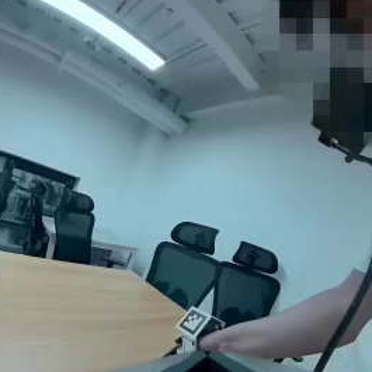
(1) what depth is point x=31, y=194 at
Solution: 2.14 metres.
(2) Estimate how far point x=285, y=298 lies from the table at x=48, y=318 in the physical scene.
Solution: 1.15 metres.
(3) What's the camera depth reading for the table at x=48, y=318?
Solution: 0.42 metres.
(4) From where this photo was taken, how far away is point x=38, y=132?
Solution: 2.12 metres.
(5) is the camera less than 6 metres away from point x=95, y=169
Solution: Yep.
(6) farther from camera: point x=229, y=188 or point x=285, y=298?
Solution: Point x=229, y=188.
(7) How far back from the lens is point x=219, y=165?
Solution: 1.83 metres.
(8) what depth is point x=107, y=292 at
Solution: 0.71 metres.
